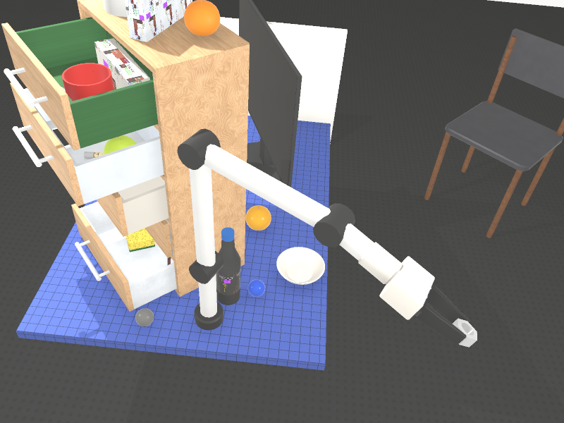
(1) Which of the two, the bowl seen at (300,265) or the nut seen at (467,331), is further from the camera?
Solution: The bowl is further away.
(2) At what distance from the camera does pixel (340,307) appear in m?
Solution: That's 2.3 m.
(3) What depth does the camera see pixel (433,333) at in m?
Solution: That's 2.2 m.
(4) How far from the camera would you say the ball seen at (144,317) is in m?
Solution: Maybe 1.2 m.
(5) What distance is pixel (30,307) from the camera at in m?
Solution: I'd estimate 1.3 m.
(6) Pixel (338,261) — depth in m?
Solution: Roughly 2.5 m from the viewpoint.
